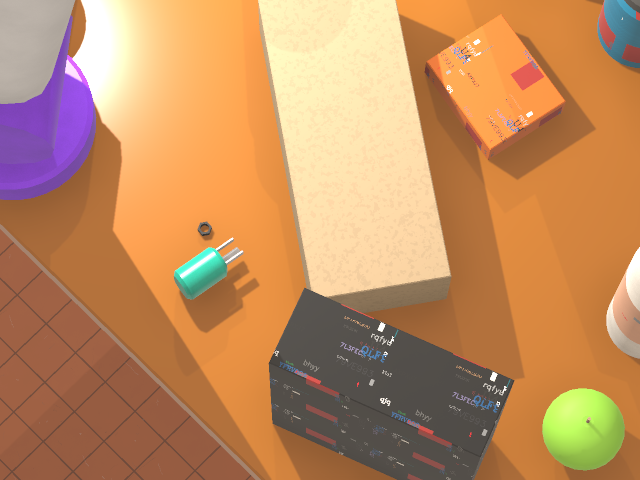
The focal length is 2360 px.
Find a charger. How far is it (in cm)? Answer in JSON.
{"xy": [204, 270], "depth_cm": 179.1}
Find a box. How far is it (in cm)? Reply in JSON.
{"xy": [494, 86], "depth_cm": 184.1}
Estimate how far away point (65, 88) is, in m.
1.829
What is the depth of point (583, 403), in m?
1.743
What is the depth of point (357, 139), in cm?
178.6
